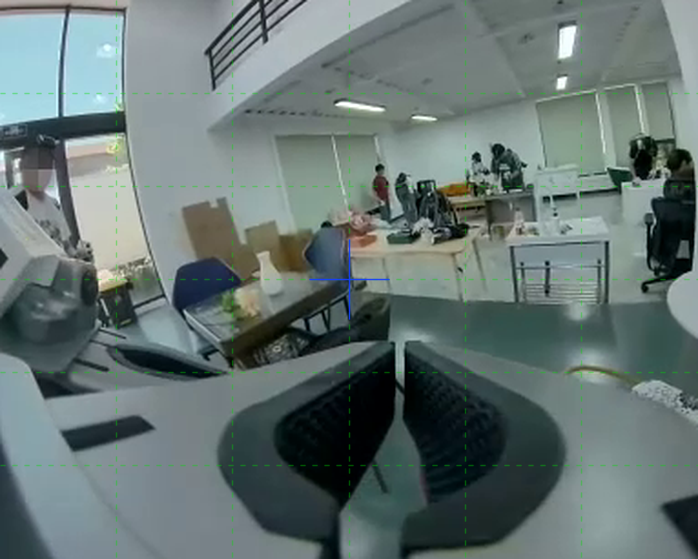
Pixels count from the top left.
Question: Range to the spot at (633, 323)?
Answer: 1.17 metres

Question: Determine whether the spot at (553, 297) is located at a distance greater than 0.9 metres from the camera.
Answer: Yep

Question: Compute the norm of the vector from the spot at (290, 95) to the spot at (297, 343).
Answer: 3.72 metres

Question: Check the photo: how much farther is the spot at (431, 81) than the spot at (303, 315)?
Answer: 2.36 metres

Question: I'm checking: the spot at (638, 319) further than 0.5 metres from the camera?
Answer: Yep

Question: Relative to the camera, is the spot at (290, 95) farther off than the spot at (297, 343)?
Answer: Yep

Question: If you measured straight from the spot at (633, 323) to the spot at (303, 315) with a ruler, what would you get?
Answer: 1.87 metres

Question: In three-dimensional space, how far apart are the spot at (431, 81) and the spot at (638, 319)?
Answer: 4.38 metres

